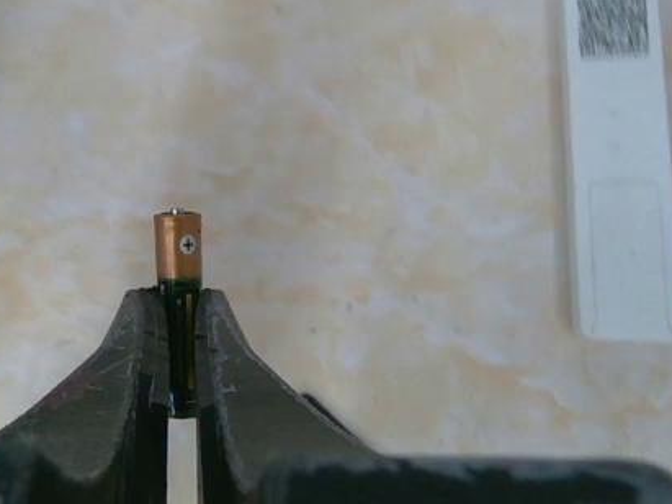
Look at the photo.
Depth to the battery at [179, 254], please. 13.6cm.
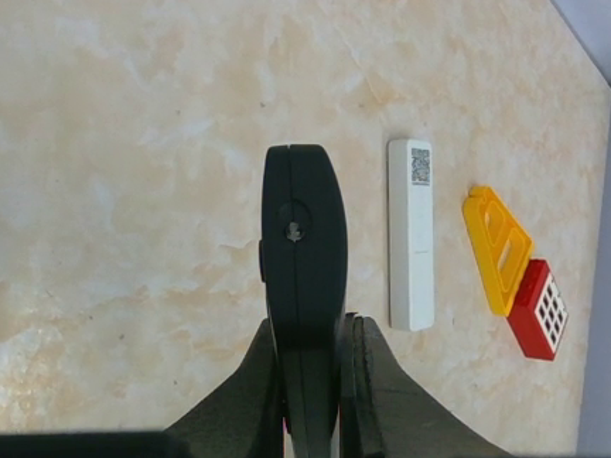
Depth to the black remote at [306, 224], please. 10.1cm.
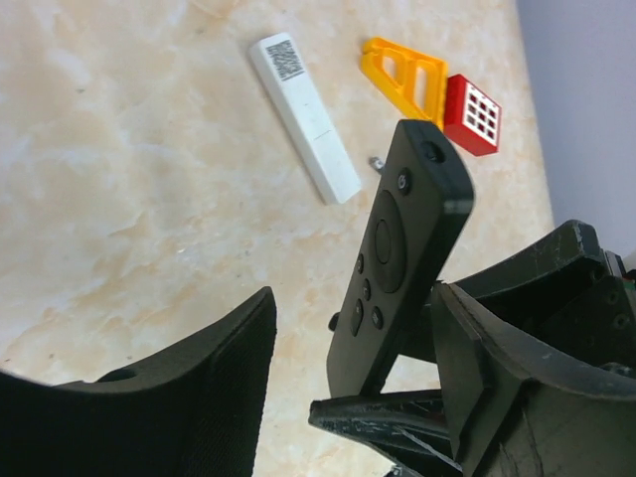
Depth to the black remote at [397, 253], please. 12.4cm.
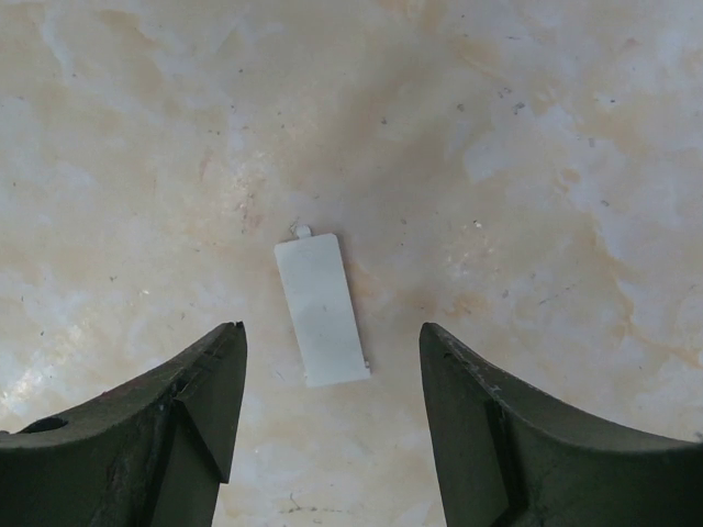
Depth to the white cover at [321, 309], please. 18.5cm.
